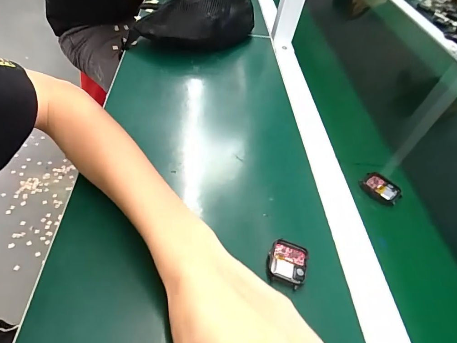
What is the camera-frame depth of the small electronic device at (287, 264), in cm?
31.1
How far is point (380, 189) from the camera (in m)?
0.398
